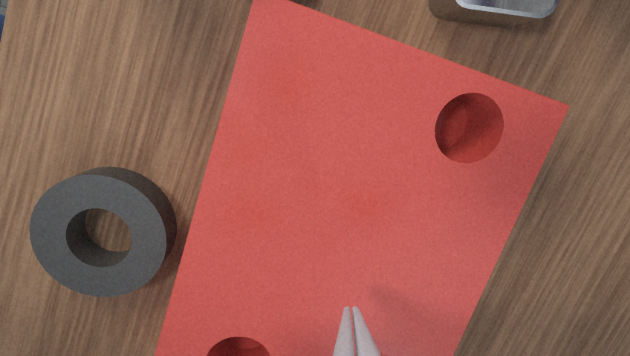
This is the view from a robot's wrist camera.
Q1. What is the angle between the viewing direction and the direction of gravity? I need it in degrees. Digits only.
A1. 14

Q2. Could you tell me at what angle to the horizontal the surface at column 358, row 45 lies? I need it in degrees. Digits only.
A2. 0

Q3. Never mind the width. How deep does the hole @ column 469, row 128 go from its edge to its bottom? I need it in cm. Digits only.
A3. 4

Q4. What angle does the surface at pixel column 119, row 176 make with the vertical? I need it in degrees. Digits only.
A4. 1

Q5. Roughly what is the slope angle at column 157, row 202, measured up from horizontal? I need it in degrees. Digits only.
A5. 90

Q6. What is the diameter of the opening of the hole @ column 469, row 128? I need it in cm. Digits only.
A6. 3

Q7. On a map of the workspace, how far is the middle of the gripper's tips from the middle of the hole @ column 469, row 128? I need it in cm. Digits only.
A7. 9

